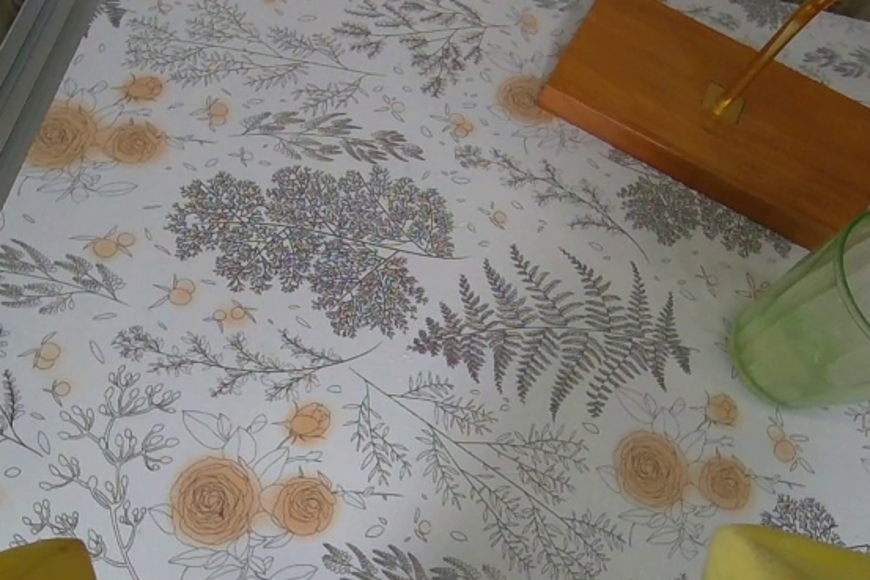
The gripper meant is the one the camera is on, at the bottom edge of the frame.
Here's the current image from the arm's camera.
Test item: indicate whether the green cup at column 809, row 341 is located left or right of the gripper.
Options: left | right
right
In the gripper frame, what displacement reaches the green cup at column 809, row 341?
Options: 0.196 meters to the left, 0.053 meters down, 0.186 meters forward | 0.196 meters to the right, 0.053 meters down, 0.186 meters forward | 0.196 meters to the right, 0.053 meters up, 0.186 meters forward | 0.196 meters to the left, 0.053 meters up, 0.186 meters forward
0.196 meters to the right, 0.053 meters down, 0.186 meters forward
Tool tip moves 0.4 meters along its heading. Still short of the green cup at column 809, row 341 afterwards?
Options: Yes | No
No
